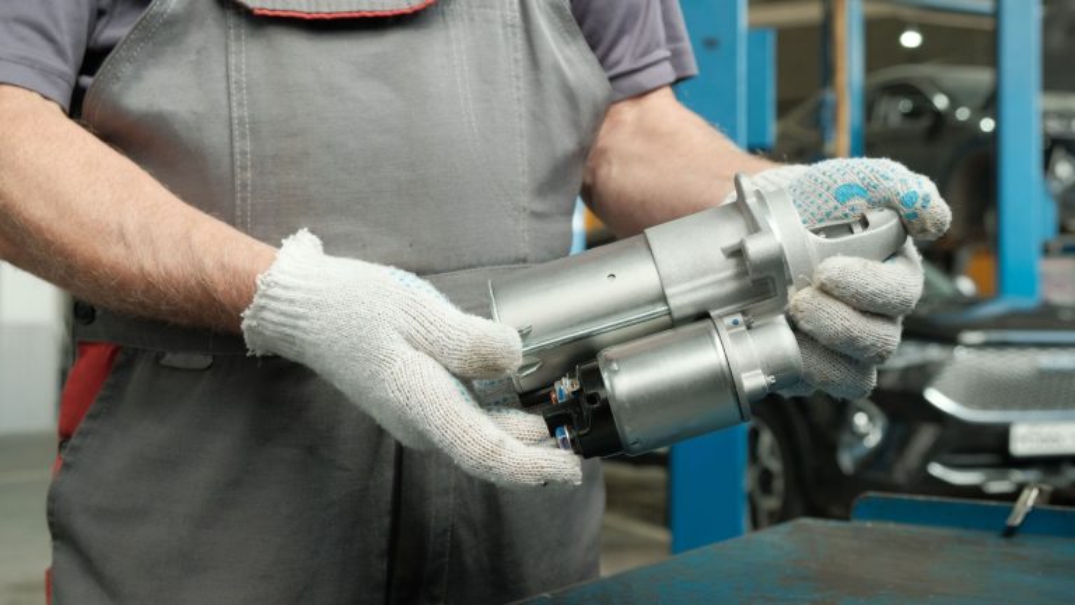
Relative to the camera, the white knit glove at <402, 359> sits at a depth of 938 mm.
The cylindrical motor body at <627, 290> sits 996 mm from the camera.
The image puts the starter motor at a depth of 1003 mm.
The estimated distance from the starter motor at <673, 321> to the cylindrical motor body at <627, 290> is 32 mm.
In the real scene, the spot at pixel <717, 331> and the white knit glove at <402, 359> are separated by 171 mm, point to point.
